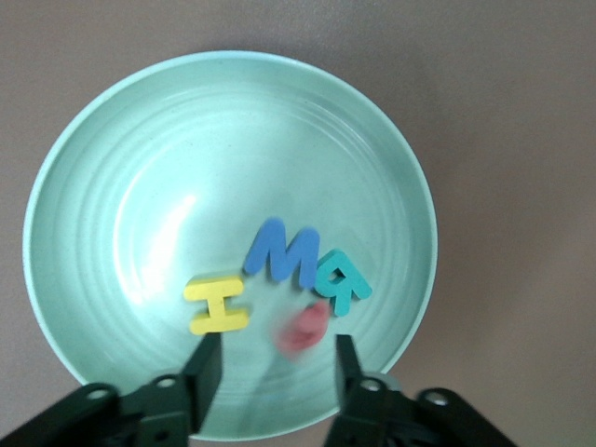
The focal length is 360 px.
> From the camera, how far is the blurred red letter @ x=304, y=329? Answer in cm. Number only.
20.9
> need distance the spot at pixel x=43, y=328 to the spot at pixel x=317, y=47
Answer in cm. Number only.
19.0
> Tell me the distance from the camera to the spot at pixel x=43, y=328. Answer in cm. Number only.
16.8
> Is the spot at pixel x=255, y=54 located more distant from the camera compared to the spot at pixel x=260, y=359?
nope
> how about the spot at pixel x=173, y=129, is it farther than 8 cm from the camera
yep
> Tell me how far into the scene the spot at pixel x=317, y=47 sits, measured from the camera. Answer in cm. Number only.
18.3
